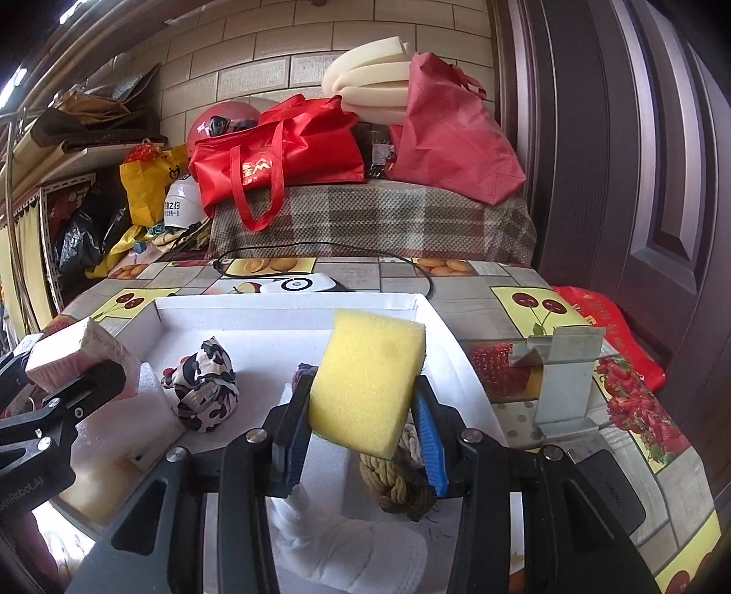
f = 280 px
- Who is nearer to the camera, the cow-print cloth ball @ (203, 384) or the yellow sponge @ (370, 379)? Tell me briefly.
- The yellow sponge is closer.
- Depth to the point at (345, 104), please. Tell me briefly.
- It's 20.8in away.
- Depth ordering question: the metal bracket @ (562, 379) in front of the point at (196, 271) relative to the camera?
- Yes
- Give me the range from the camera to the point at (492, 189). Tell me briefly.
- I'd say 17.6in.
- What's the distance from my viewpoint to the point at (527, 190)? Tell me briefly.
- 21.5in, roughly.
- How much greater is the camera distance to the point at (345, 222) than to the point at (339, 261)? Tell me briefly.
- Around 3.6in deeper.
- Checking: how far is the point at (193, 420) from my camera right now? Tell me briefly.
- The depth is 6.1in.
